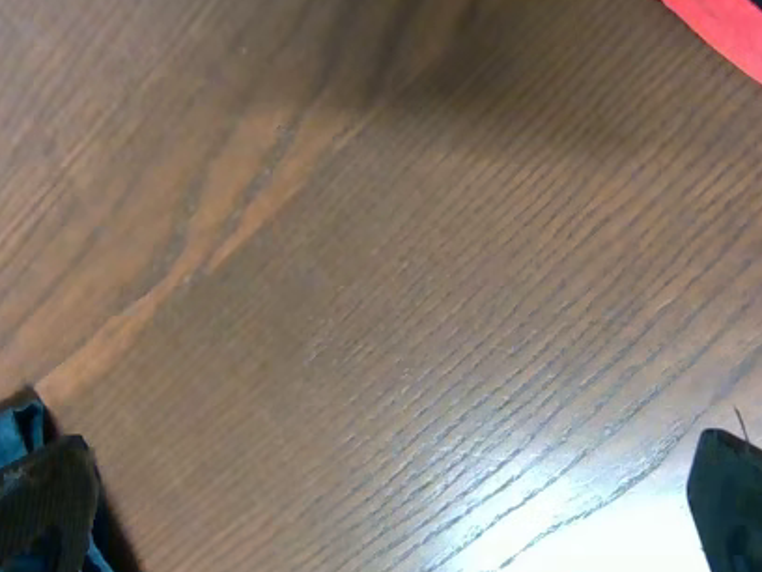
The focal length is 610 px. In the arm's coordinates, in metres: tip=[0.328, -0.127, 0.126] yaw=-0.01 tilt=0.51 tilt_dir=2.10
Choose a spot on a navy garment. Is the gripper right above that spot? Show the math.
Navy garment: pixel (4, 438)
Spot straight below the gripper: (491, 354)
Gap right in the picture ≈ -0.235 m
Gap up in the picture ≈ -0.052 m
Picture right, in the arm's axes = (cos(yaw), sin(yaw)) = (cos(-0.01), sin(-0.01)) = (1.000, -0.010)
Picture up, in the arm's axes = (-sin(yaw), cos(yaw)) = (0.010, 1.000)
Move = gap right × picture right + gap up × picture up = -0.235 × (1.000, -0.010) + (-0.052) × (0.010, 1.000) = (-0.236, -0.050) m
Goal = tip + move = (0.328, -0.127) + (-0.236, -0.050) = (0.092, -0.177) m
Distance to move = √((-0.236)² + (-0.050)²) = 0.241 m
Lined up (within 0.02 m)? 0.241 ≥ 0.02, so no
